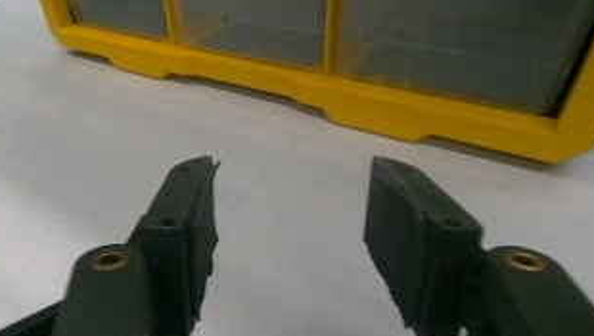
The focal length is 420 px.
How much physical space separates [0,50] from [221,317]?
0.370 m

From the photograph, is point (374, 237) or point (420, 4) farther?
point (420, 4)

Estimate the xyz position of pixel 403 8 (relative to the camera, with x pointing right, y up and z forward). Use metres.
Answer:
(0.053, 0.080, 0.216)

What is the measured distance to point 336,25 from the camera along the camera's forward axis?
23.6 centimetres

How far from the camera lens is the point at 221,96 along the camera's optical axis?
0.288m

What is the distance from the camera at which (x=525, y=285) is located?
0.066m

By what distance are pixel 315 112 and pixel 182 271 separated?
0.676 feet

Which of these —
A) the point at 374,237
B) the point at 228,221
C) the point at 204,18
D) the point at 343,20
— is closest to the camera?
the point at 374,237

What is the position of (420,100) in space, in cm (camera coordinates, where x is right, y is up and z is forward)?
(6.5, 3.5, 22.9)

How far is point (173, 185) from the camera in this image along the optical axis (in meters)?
0.090

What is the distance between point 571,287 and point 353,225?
0.405ft

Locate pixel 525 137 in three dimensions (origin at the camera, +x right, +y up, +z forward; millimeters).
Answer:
(109, 14, 210)

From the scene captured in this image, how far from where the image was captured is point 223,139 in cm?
24.6

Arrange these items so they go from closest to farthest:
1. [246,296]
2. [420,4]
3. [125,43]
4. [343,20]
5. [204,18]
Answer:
[246,296] < [420,4] < [343,20] < [204,18] < [125,43]

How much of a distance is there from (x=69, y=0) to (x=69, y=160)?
0.178 meters

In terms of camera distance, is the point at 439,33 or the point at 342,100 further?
the point at 342,100

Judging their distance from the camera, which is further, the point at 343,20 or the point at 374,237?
the point at 343,20

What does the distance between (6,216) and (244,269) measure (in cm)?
12.4

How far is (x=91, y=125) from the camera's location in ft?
0.850

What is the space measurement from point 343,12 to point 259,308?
16.1 cm

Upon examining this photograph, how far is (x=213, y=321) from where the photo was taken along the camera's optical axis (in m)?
0.148

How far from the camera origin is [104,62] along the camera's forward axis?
1.116 ft

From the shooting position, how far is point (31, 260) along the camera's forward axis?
0.553 feet
